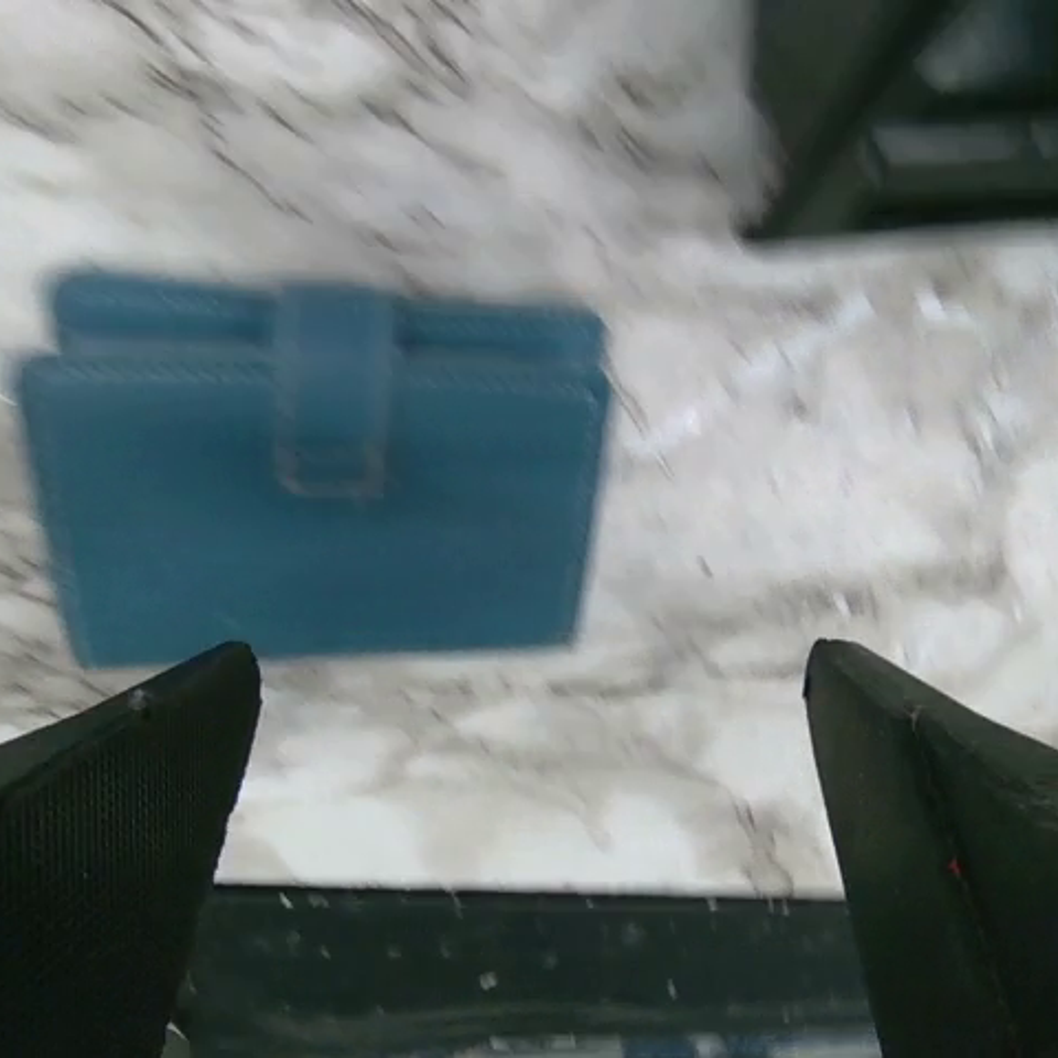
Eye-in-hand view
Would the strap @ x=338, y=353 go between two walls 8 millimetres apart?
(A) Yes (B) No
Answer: B
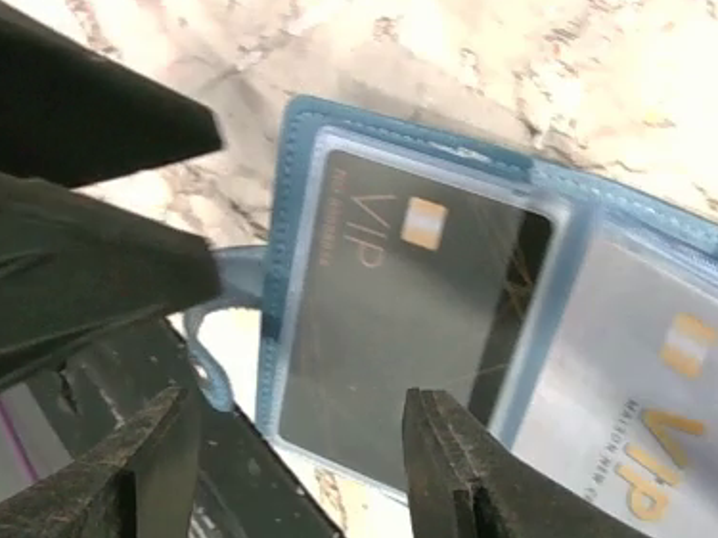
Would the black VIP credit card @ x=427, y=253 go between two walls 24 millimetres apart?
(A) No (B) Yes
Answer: A
